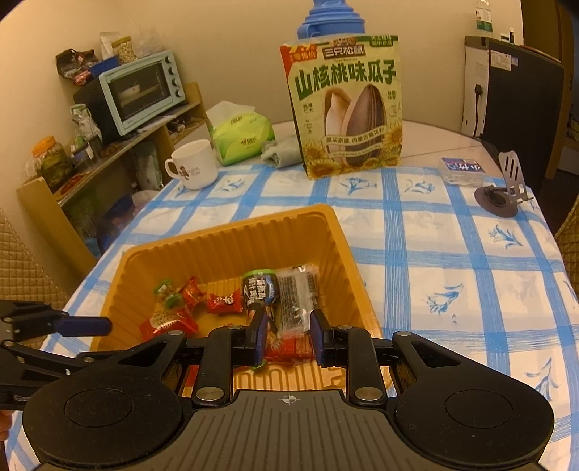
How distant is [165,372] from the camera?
6.3 centimetres

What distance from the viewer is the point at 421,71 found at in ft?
2.620

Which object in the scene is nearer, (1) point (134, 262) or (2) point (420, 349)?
(2) point (420, 349)

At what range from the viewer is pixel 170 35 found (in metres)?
0.910

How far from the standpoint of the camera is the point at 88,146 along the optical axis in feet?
2.465

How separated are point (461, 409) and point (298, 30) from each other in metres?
0.553

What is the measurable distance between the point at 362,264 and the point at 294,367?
0.148m

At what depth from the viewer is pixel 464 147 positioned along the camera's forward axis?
0.508 m

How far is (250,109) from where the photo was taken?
22.50 inches

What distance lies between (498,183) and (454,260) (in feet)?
0.834

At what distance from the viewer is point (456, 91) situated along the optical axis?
2.597ft

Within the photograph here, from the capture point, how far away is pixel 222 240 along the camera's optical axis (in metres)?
0.312

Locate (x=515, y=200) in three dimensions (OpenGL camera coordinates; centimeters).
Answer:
(34.9, 7.7, -30.3)

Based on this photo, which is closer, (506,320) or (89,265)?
(506,320)

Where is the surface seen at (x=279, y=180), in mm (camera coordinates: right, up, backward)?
(-17, 129, -491)

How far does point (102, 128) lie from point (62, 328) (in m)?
1.063

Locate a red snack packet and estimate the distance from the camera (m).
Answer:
[290, 348], 0.242 m

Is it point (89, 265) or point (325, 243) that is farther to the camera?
point (89, 265)
